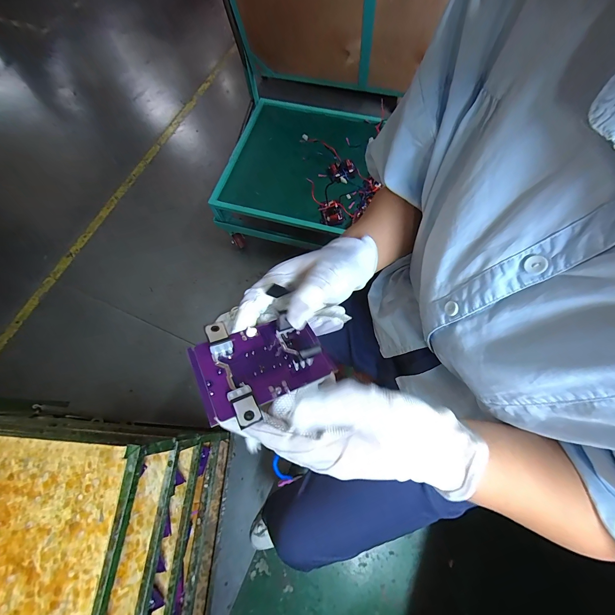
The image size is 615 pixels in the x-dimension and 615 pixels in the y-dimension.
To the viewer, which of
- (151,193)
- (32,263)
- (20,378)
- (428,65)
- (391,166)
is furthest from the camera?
(151,193)

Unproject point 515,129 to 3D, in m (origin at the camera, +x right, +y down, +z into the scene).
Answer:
(0.135, -0.116, 0.186)

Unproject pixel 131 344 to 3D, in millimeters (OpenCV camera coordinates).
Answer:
(-692, 145, 1124)

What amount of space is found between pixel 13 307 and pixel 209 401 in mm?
1549

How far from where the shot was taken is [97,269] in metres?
1.17

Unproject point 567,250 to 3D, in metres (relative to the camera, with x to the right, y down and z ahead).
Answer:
(0.163, -0.035, 0.179)

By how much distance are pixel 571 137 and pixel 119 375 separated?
132.8cm

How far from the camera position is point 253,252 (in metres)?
1.19

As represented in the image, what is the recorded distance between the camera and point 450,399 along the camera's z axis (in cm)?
33.5

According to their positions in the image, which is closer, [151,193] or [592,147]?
[592,147]

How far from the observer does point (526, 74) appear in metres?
0.18

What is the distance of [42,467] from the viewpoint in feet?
1.39

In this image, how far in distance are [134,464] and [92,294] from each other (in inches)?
39.01

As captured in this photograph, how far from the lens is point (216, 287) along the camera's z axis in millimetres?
1156

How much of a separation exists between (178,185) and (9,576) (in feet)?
5.11

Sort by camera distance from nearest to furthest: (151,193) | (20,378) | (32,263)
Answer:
(20,378), (32,263), (151,193)

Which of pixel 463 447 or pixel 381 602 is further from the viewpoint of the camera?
pixel 381 602

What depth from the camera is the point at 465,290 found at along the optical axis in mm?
232

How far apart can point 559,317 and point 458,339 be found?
0.07 metres

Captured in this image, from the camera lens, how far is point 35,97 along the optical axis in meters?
1.69

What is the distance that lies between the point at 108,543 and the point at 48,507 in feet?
0.35

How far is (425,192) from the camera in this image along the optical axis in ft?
0.93

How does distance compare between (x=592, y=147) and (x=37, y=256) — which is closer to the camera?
(x=592, y=147)
